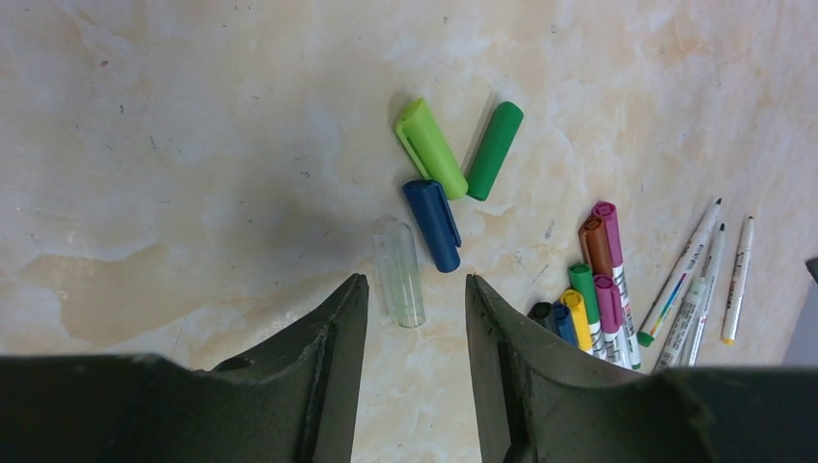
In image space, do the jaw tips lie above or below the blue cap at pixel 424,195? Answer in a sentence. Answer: The jaw tips appear below the blue cap at pixel 424,195 in the 2D image.
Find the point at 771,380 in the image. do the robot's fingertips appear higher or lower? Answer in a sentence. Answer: The robot's fingertips are higher in the image.
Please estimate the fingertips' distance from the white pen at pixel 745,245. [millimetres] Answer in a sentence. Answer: The gap from the gripper tips to the white pen at pixel 745,245 is around 385 millimetres.
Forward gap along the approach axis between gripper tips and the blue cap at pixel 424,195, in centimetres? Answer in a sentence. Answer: The forward offset of the blue cap at pixel 424,195 from the gripper's fingertips along the gripper's axis is 3 centimetres.
